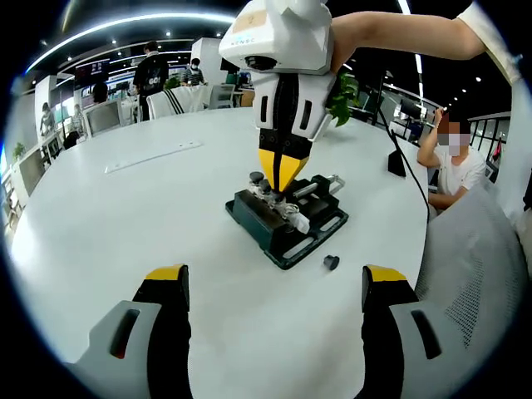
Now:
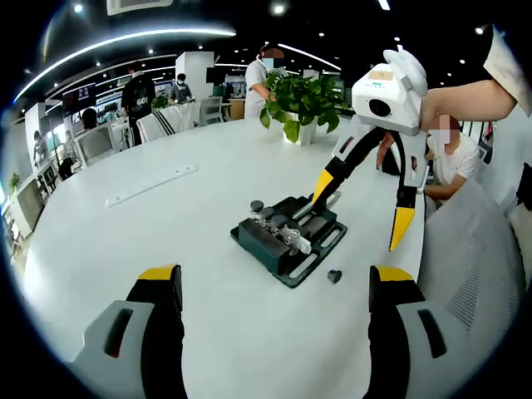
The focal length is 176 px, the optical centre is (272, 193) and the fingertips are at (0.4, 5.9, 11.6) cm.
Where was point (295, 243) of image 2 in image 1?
[292, 220]
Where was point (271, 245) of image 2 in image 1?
[266, 219]
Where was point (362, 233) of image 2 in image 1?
[364, 224]
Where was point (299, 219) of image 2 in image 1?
[299, 198]
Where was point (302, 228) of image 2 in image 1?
[301, 206]
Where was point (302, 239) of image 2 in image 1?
[301, 216]
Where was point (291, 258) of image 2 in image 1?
[286, 236]
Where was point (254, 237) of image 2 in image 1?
[250, 208]
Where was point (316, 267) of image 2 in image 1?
[312, 250]
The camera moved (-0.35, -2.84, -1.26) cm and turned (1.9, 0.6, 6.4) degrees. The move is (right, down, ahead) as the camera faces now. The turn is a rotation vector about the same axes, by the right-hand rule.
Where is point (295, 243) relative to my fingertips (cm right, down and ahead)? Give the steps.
Same point in image 1: (292, 220)
Lens distortion: too large to triangulate
Estimated depth ~ 21.0 cm
Right of the camera ~ 2.9 cm
Down from the camera ~ 6.3 cm
Offset = (right, down, depth) - fingertips = (2.9, 6.3, 21.0) - (0.4, 5.9, 11.6) = (2.5, 0.4, 9.4) cm
Would the fingertips close on that exact spot? no
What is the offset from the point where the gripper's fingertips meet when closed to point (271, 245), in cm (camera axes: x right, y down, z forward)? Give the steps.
Same point in image 1: (266, 219)
Lens distortion: too large to triangulate
Estimated depth ~ 20.6 cm
Right of the camera ~ -0.1 cm
Down from the camera ~ 6.3 cm
Offset = (right, down, depth) - fingertips = (-0.1, 6.3, 20.6) - (0.4, 5.9, 11.6) = (-0.5, 0.4, 9.0) cm
Would the fingertips close on that exact spot? no
